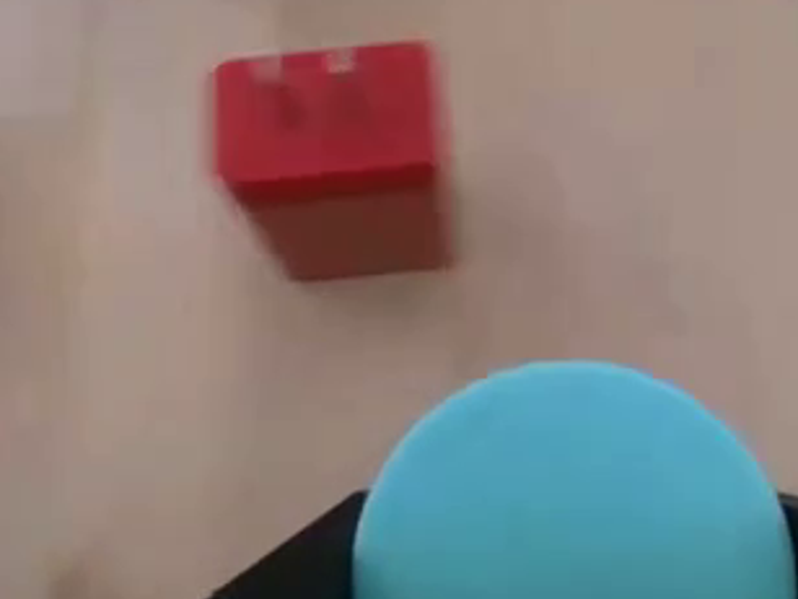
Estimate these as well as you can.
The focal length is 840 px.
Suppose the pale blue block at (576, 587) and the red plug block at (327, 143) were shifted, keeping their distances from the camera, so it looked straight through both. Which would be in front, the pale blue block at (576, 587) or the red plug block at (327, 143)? the pale blue block
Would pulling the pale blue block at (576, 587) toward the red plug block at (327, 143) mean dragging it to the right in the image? no
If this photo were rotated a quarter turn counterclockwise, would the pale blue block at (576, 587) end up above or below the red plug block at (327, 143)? above
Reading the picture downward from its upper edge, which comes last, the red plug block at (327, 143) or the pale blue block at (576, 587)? the pale blue block
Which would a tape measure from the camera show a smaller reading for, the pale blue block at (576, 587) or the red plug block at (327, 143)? the pale blue block
